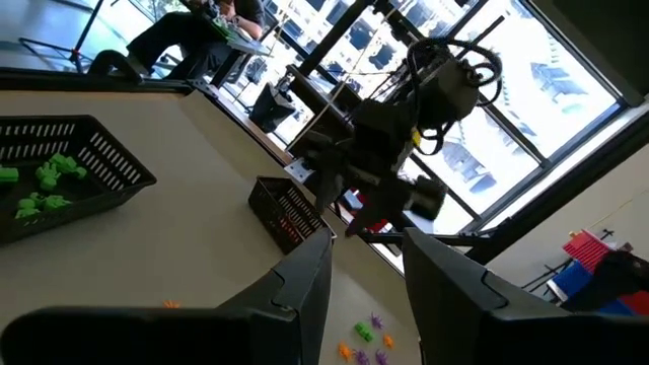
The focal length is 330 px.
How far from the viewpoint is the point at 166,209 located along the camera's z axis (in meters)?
0.43

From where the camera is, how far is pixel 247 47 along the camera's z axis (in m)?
2.01

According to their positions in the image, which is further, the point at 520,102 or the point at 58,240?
the point at 520,102

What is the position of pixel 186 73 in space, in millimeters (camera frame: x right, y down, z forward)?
(-1054, -838, 2431)

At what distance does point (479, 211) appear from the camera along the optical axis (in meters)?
3.38

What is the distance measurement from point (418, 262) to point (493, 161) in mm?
3556

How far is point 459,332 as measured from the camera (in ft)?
0.21

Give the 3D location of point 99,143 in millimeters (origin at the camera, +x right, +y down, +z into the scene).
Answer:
(-265, -49, 378)

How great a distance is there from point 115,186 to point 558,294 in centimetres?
260.0

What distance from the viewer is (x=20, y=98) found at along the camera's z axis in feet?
1.28

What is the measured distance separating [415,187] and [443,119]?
90 mm

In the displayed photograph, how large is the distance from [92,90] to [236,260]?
1.122ft

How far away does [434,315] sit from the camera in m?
0.08

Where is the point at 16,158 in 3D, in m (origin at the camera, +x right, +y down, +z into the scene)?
(-0.311, -0.027, 0.325)

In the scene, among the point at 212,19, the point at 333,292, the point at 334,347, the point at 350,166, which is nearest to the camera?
the point at 350,166

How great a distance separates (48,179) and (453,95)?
43.8cm

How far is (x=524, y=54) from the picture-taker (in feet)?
9.64

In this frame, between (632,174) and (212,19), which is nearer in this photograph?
(212,19)

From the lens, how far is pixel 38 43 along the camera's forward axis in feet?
6.04

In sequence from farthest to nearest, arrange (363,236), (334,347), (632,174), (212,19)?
(632,174) → (212,19) → (363,236) → (334,347)

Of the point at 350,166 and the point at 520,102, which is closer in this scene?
the point at 350,166

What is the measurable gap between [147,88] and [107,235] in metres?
0.36

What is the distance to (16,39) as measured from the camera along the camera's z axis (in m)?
1.76
